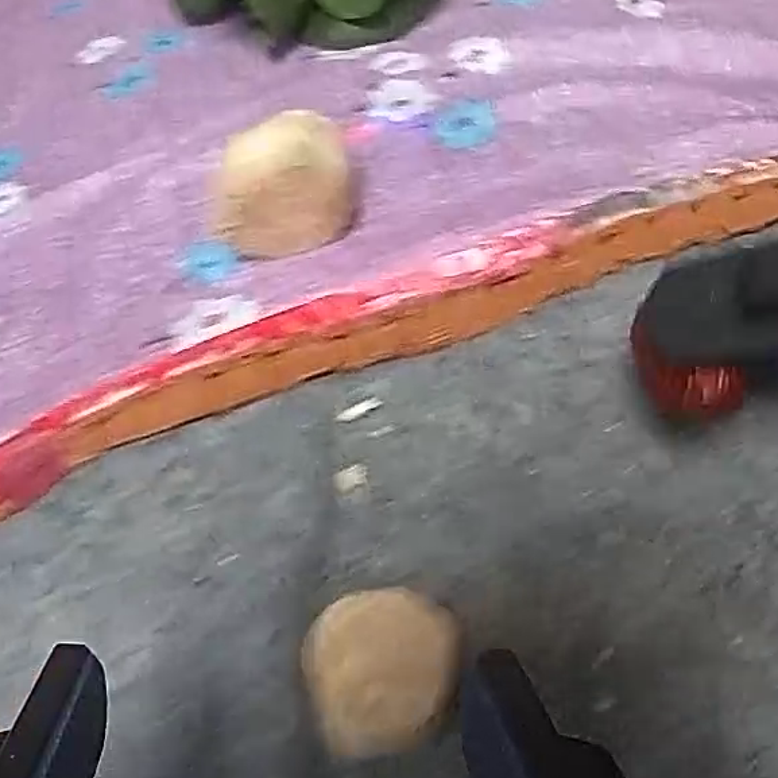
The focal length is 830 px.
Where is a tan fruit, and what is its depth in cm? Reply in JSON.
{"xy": [379, 691], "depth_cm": 14.8}
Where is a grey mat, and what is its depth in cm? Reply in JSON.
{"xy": [696, 738], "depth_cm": 13.1}
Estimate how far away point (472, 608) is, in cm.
15.8
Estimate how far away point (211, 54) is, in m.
0.322
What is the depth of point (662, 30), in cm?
24.9
